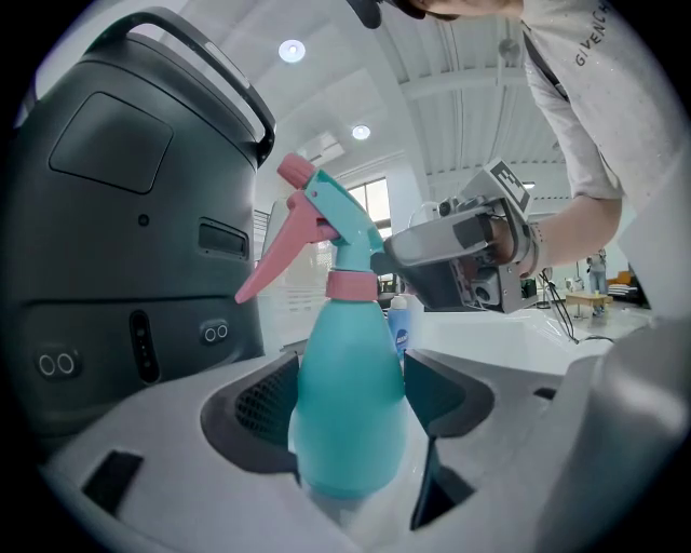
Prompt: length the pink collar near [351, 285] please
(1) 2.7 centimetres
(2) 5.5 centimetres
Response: 1

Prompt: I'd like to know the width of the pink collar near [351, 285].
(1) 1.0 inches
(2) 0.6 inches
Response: 2

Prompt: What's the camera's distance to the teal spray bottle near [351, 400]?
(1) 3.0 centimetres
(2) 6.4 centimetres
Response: 2

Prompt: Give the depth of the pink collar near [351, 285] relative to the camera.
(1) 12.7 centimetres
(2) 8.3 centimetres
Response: 2

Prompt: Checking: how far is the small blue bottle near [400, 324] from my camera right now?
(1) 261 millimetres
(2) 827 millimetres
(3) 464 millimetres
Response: 1

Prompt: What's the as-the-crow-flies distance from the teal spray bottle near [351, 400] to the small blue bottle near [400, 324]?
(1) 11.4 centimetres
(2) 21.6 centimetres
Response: 2

